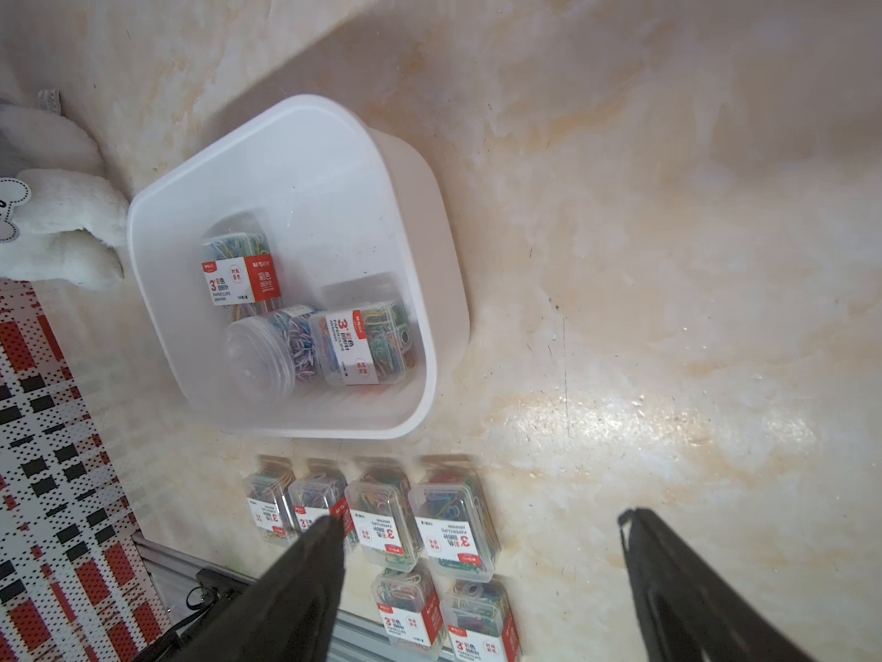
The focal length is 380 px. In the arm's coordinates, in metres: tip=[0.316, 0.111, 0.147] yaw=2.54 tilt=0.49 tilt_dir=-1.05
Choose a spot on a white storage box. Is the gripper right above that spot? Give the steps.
White storage box: pixel (300, 175)
Going straight down, the gripper lands at: (586, 365)
Gap right in the picture ≈ -0.200 m
Gap up in the picture ≈ 0.104 m
Picture right, in the arm's axes = (cos(yaw), sin(yaw)) = (cos(2.54), sin(2.54)) = (-0.824, 0.566)
Picture up, in the arm's axes = (-sin(yaw), cos(yaw)) = (-0.566, -0.824)
Move = gap right · picture right + gap up · picture up = -0.200 · (-0.824, 0.566) + 0.104 · (-0.566, -0.824) = (0.106, -0.199) m
New position = tip + move = (0.316, 0.111) + (0.106, -0.199) = (0.422, -0.088) m
Length of the move = √(0.106² + (-0.199)²) = 0.225 m
Lined up (within 0.02 m)? 0.225 ≥ 0.02, so no
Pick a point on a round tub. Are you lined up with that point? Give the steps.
Round tub: pixel (266, 354)
Going straight down, the gripper lands at: (586, 365)
Gap right in the picture ≈ -0.202 m
Gap up in the picture ≈ -0.006 m (measured in the arm's xy plane; from this camera angle, the point appears above the landing spot)
Picture right, in the arm's axes = (cos(yaw), sin(yaw)) = (cos(2.54), sin(2.54)) = (-0.824, 0.566)
Picture up, in the arm's axes = (-sin(yaw), cos(yaw)) = (-0.566, -0.824)
Move = gap right · picture right + gap up · picture up = -0.202 · (-0.824, 0.566) + (-0.006) · (-0.566, -0.824) = (0.170, -0.109) m
New position = tip + move = (0.316, 0.111) + (0.170, -0.109) = (0.486, 0.002) m
Length of the move = √(0.170² + (-0.109)²) = 0.202 m
Lined up (within 0.02 m)? 0.202 ≥ 0.02, so no
